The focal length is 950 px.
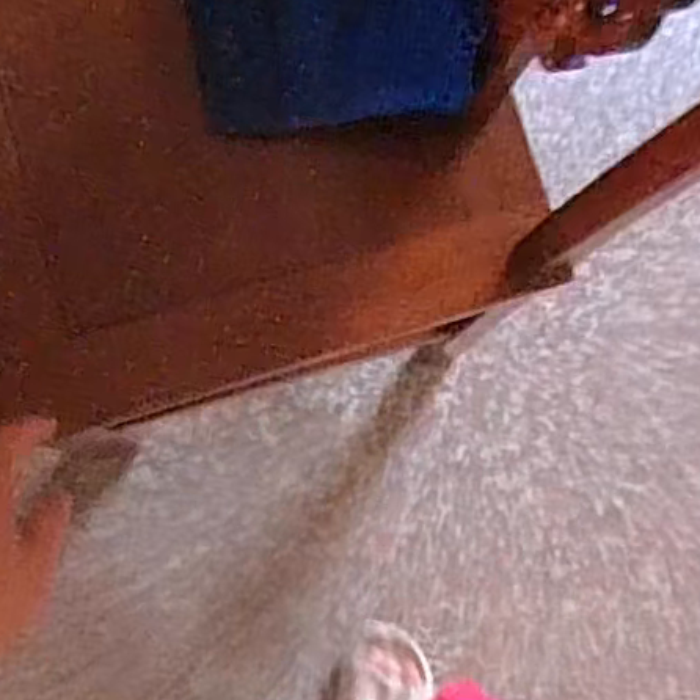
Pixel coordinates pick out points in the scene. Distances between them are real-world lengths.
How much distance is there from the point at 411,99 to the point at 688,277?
0.625 metres

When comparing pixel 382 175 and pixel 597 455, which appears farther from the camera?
pixel 597 455

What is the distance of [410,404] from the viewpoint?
1116mm

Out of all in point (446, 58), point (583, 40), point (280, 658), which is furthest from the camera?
point (280, 658)

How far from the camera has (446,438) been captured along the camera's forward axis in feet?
3.667

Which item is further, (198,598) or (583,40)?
(198,598)

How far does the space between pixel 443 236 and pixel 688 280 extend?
1.920 ft

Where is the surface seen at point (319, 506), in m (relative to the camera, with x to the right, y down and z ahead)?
(-0.036, 0.181, 1.081)

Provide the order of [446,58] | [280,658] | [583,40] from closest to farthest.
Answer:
[583,40]
[446,58]
[280,658]

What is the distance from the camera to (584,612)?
1096 millimetres

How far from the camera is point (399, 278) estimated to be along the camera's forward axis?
706 mm

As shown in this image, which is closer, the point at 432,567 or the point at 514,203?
the point at 514,203

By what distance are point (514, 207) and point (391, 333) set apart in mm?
126

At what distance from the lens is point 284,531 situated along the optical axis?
3.514 ft

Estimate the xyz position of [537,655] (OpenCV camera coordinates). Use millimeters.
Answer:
(215, 352, 1082)

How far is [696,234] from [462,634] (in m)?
0.554

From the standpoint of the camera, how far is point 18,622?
1025 millimetres

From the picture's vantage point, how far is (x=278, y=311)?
28.59 inches

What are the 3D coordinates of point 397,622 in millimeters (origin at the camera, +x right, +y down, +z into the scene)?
(54, 310, 1064)

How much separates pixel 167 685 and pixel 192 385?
47.2 centimetres

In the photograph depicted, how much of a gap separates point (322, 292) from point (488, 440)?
46.8cm

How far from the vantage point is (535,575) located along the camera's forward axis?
3.611ft

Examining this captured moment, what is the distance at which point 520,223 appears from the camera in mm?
688
